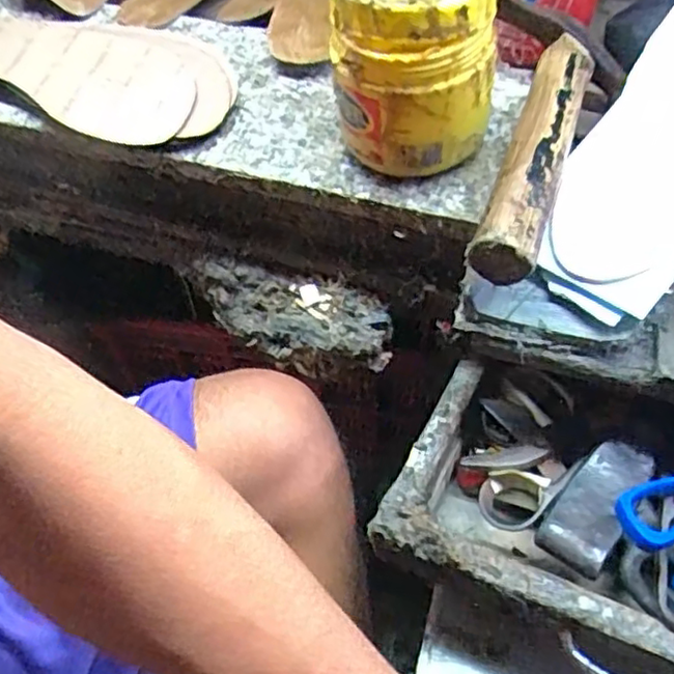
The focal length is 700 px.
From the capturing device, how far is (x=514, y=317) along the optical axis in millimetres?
409

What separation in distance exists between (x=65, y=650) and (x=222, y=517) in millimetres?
255

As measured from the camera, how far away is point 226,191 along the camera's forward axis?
0.49m

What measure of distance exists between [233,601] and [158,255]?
1.215ft

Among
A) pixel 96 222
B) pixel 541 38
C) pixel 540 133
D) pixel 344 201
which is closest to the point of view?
pixel 540 133

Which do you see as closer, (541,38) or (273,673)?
(273,673)

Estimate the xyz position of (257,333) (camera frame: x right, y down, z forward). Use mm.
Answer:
(-59, -2, 524)

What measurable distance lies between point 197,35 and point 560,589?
18.79 inches

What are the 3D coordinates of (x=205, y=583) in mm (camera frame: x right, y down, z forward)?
(-48, 91, 255)

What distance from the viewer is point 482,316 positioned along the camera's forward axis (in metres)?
0.41

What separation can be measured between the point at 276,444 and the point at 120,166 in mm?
233

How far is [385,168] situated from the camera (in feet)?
1.47

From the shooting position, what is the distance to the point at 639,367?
39.4 cm

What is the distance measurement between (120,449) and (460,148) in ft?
0.91

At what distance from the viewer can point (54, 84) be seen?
1.686ft

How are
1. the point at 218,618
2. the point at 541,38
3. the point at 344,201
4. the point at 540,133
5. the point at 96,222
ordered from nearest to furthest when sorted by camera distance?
the point at 218,618
the point at 540,133
the point at 344,201
the point at 541,38
the point at 96,222

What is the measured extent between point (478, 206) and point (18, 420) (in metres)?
0.30

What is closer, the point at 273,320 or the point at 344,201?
the point at 344,201

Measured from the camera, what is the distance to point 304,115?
50.0 centimetres

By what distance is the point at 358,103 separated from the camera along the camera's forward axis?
412 millimetres

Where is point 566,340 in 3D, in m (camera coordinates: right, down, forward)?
(0.133, 0.002, 0.401)

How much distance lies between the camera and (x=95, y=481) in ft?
0.80
